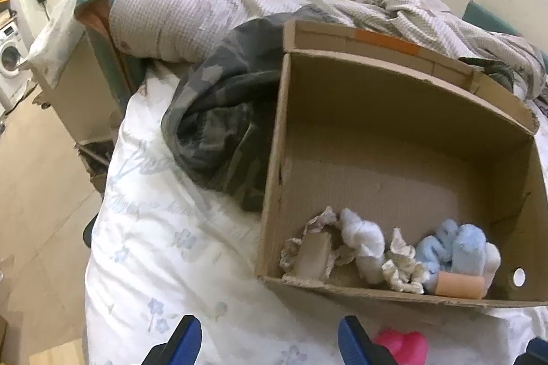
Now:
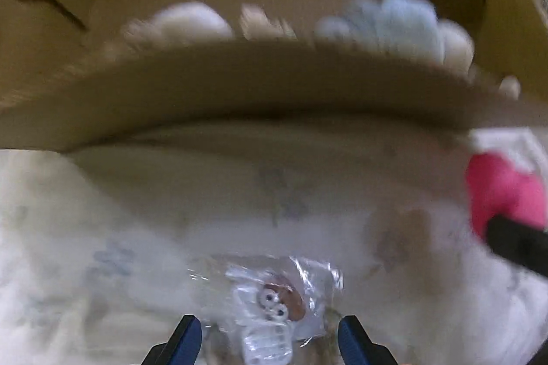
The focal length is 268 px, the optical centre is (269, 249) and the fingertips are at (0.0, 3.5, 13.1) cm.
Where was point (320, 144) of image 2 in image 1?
[411, 315]
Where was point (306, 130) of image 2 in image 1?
[406, 307]
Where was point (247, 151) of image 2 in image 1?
[376, 314]
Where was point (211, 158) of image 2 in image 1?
[357, 314]
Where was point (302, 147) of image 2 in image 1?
[402, 316]
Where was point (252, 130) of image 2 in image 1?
[380, 303]
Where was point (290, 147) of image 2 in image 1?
[396, 315]
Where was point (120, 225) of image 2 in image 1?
[302, 339]
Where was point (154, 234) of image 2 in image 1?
[320, 348]
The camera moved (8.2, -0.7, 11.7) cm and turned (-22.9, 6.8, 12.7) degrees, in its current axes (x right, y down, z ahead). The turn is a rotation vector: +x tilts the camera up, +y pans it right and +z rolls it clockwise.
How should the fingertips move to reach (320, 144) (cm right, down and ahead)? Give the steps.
In image 1: (411, 315)
Lens distortion: too large to triangulate
Depth by eye ≈ 12.2 cm
Right of the camera ≈ 2.5 cm
Down from the camera ≈ -5.1 cm
Offset = (right, down, depth) - fingertips = (2.5, -5.1, 12.2) - (0.0, 3.5, 13.1) = (2.5, -8.6, -0.9) cm
Between the fingers? no
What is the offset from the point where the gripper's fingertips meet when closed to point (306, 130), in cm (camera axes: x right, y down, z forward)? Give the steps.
In image 1: (406, 307)
Lens distortion: too large to triangulate
Depth by eye ≈ 12.0 cm
Right of the camera ≈ 1.8 cm
Down from the camera ≈ -5.8 cm
Offset = (right, down, depth) - fingertips = (1.8, -5.8, 12.0) - (0.0, 3.5, 13.1) = (1.8, -9.3, -1.1) cm
Between the fingers? no
